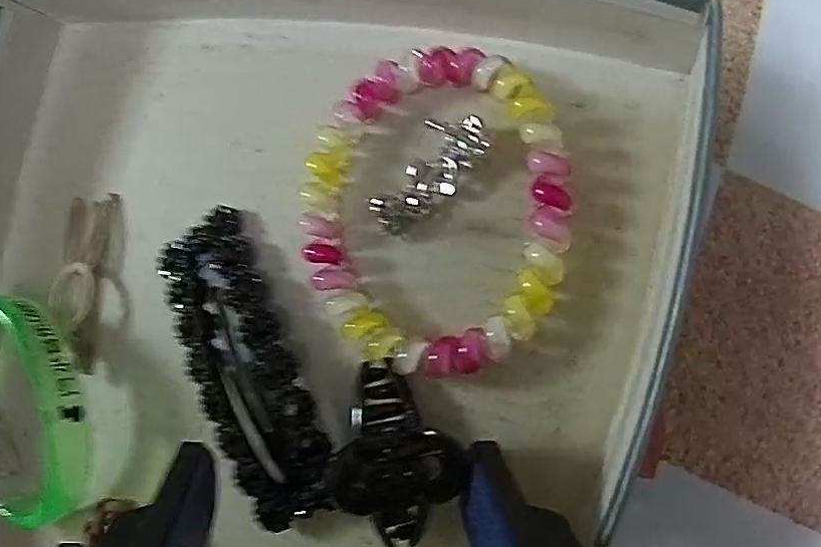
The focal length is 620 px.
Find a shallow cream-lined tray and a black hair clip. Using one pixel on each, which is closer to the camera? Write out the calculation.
Shallow cream-lined tray: at (176, 82), depth ≈ 16.9 cm
Black hair clip: at (242, 368), depth ≈ 14.6 cm
Compare the depths: 14.6 < 16.9
Closer to the camera: black hair clip
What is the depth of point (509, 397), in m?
0.129
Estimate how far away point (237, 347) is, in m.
0.148
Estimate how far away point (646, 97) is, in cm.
11.6
